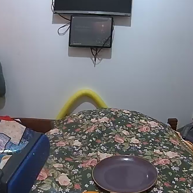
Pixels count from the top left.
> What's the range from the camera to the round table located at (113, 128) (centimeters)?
About 81.4 cm from the camera.
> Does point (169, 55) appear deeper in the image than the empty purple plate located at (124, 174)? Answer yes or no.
Yes.
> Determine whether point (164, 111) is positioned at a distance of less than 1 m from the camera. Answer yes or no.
No.
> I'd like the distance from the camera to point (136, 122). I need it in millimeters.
Somewhere near 890 mm.
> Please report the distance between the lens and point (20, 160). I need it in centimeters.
About 8.8 cm from the camera.
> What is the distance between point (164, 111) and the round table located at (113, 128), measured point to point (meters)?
Close to 1.194 m.
